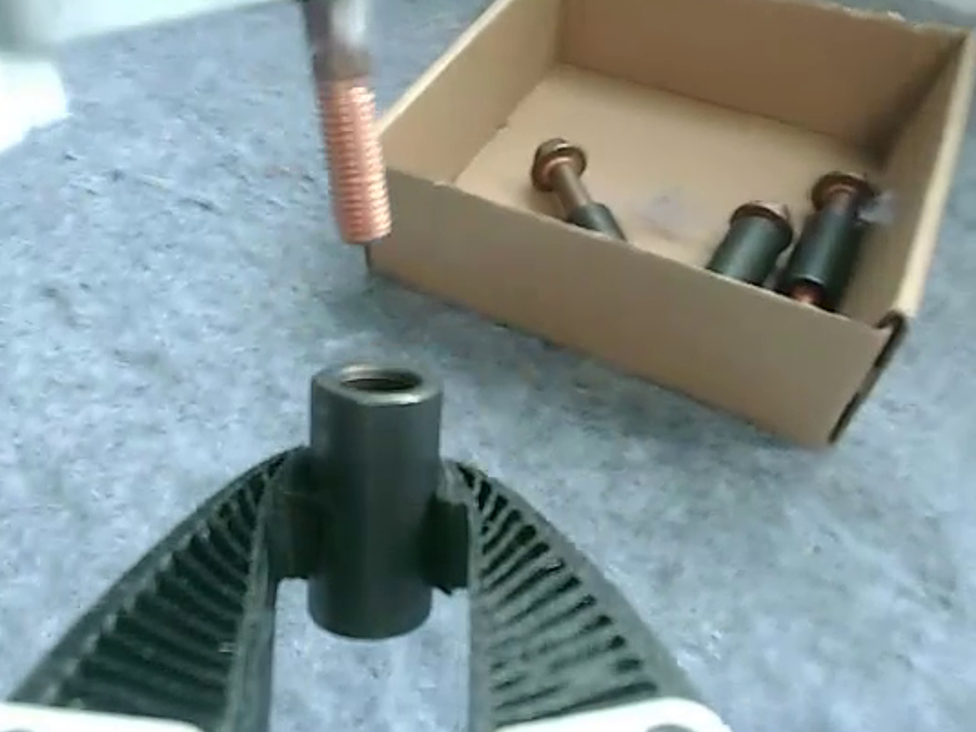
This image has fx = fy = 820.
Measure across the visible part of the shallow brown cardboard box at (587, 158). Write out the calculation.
Physical span: about 15.1 cm
Edges: (392, 107), (931, 250)
Apparent span = sqrt((931 - 392)^2 + (250 - 107)^2) = 558 px
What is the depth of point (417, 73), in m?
0.362
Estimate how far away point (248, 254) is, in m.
0.284
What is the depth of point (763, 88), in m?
0.315
